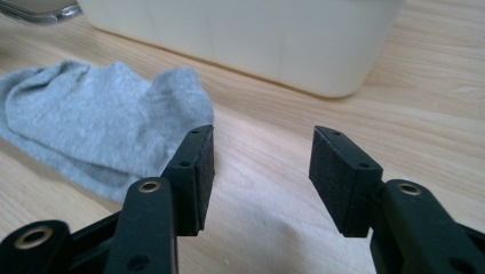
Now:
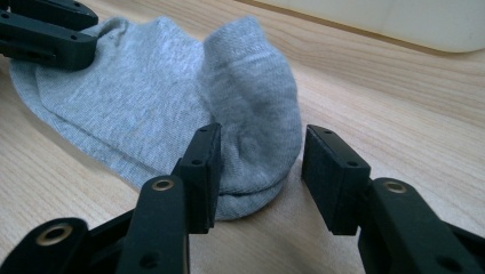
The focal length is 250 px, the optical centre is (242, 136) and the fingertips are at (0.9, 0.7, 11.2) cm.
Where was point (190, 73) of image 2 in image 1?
[134, 99]
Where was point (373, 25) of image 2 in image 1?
[273, 76]
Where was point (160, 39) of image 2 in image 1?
[114, 75]
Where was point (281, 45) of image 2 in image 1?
[207, 89]
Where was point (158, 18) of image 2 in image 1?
[114, 62]
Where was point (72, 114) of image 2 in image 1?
[34, 133]
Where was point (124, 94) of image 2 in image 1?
[79, 115]
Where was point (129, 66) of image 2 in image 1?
[86, 96]
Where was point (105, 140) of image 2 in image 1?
[60, 150]
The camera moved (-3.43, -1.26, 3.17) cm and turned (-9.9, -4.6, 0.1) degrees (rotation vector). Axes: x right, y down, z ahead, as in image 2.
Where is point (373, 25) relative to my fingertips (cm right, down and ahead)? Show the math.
Match in image 1: (273, 76)
Lens distortion: small
Without the rotation = (273, 76) rotated by (9.9, 4.6, -0.1) degrees = (296, 27)
Shift in x = 296 − 373 = -77 px
Pixels from centre = 296 − 242 = 54 px
Depth = (focal length × move right − pixels from centre × move ahead) / shift = (250 × (-3.43) − 54 × 3.17) / (-77) = (-857.5 − 171.18) / (-77) = -1028.68 / (-77) = 13.4 cm
Right of the camera = (x − centre x) × depth / focal length = (373 − 242) × 13.4 / 250 = 7.0 cm
Down from the camera = (y − centre y) × depth / focal length = (25 − 136) × 13.4 / 250 = -5.9 cm
Offset = (right, down, depth) − fingertips = (7.0, -5.9, 13.4) − (0.9, 0.7, 11.2) = (6.1, -6.6, 2.2) cm
If I closed now, would that point be between the fingertips? no
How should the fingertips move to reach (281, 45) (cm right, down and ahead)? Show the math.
Match in image 1: (207, 89)
Lens distortion: small
Without the rotation = (207, 89) rotated by (9.9, 4.6, -0.1) degrees = (226, 43)
Shift in x = 226 − 281 = -55 px
Pixels from centre = 226 − 242 = -16 px
Depth = (focal length × move right − pixels from centre × move ahead) / shift = (250 × (-3.43) − (-16) × 3.17) / (-55) = (-857.5 − (-50.72)) / (-55) = -806.78 / (-55) = 14.7 cm
Right of the camera = (x − centre x) × depth / focal length = (281 − 242) × 14.7 / 250 = 2.3 cm
Down from the camera = (y − centre y) × depth / focal length = (45 − 136) × 14.7 / 250 = -5.4 cm
Offset = (right, down, depth) − fingertips = (2.3, -5.4, 14.7) − (0.9, 0.7, 11.2) = (1.4, -6.1, 3.5) cm
If I closed now, would that point be between the fingertips? no
